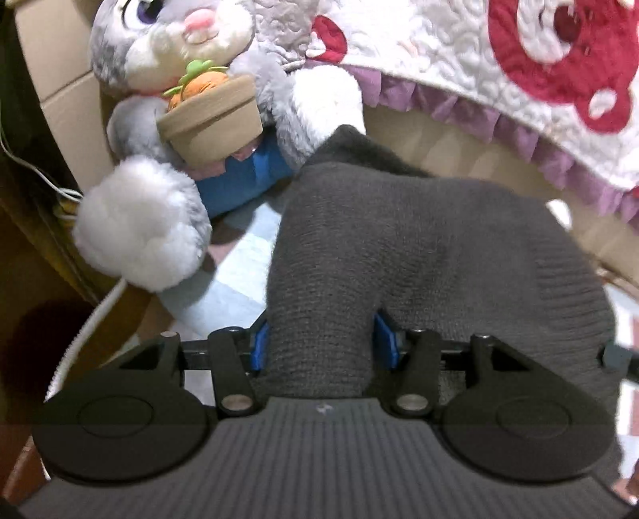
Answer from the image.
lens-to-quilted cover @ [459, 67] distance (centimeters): 27
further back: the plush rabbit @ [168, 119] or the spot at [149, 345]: plush rabbit @ [168, 119]
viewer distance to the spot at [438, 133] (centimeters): 33
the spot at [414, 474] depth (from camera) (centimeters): 4
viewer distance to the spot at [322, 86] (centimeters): 26
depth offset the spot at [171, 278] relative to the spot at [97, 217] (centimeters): 5
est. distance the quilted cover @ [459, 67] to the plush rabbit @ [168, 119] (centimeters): 31
